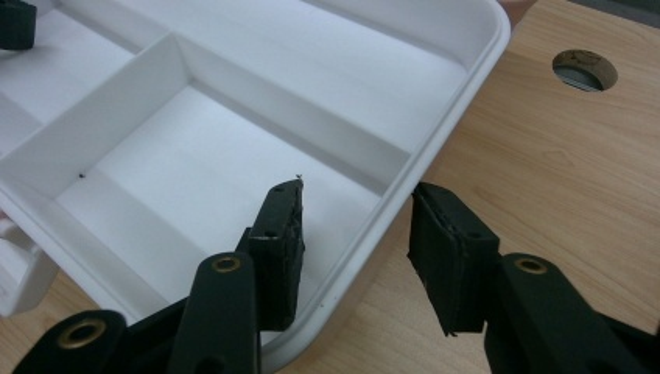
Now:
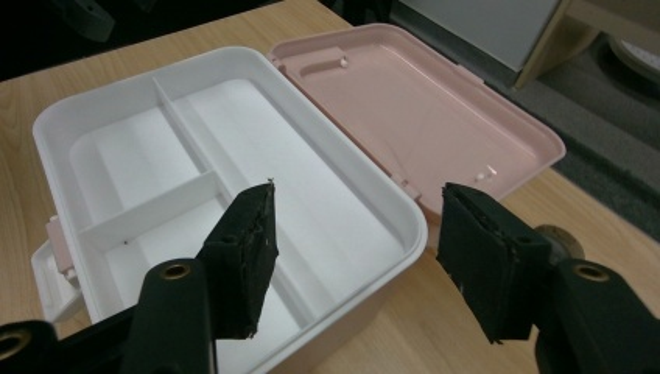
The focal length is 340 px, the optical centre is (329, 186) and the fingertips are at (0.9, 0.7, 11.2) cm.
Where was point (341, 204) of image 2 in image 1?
[364, 45]
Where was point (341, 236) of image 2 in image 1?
[380, 78]
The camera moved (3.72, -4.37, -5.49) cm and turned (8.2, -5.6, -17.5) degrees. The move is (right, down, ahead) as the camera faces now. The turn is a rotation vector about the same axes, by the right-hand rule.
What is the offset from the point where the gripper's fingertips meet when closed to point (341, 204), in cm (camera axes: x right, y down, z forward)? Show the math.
Same point in image 1: (364, 45)
Lens distortion: small
With the camera's turn undone = (364, 45) rotated by (-8.2, 5.6, 17.5) degrees = (428, 118)
Shift in x = 428 - 341 = 87 px
Pixels from centre = 428 - 329 = 99 px
Depth = (focal length · move right - pixels from centre · move ahead) / shift = (340 · 3.72 - 99 · (-5.49)) / 87 = (1264.8 - (-543.51)) / 87 = 1808.31 / 87 = 20.8 cm
Right of the camera = (x - centre x) · depth / focal length = (341 - 329) · 20.8 / 340 = 0.7 cm
Down from the camera = (y - centre y) · depth / focal length = (204 - 186) · 20.8 / 340 = 1.1 cm
Offset = (right, down, depth) - fingertips = (0.7, 1.1, 20.8) - (0.9, 0.7, 11.2) = (-0.2, 0.4, 9.6) cm
Between the fingers? no
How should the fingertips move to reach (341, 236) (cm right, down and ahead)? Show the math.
Same point in image 1: (380, 78)
Lens distortion: small
With the camera's turn undone = (380, 78) rotated by (-8.2, 5.6, 17.5) degrees = (435, 152)
Shift in x = 435 - 341 = 94 px
Pixels from centre = 435 - 329 = 106 px
Depth = (focal length · move right - pixels from centre · move ahead) / shift = (340 · 3.72 - 106 · (-5.49)) / 94 = (1264.8 - (-581.94)) / 94 = 1846.74 / 94 = 19.6 cm
Right of the camera = (x - centre x) · depth / focal length = (341 - 329) · 19.6 / 340 = 0.7 cm
Down from the camera = (y - centre y) · depth / focal length = (236 - 186) · 19.6 / 340 = 2.9 cm
Offset = (right, down, depth) - fingertips = (0.7, 2.9, 19.6) - (0.9, 0.7, 11.2) = (-0.2, 2.2, 8.4) cm
Between the fingers? no
